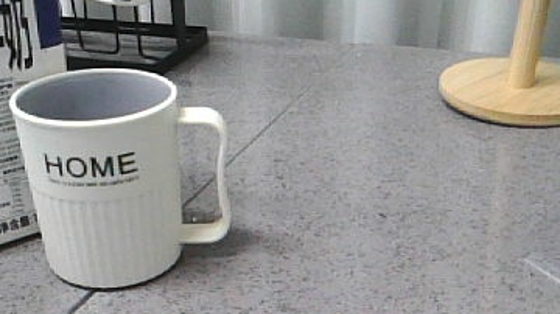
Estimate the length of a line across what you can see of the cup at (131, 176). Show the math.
Real size ≈ 11.7 cm
Opposite edges: (106, 69), (156, 277)
Size in the image = √((156 − 106)² + (277 − 69)²) = 214 px
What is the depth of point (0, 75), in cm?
39.8
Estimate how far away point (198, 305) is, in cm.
39.5
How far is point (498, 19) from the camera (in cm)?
74.5
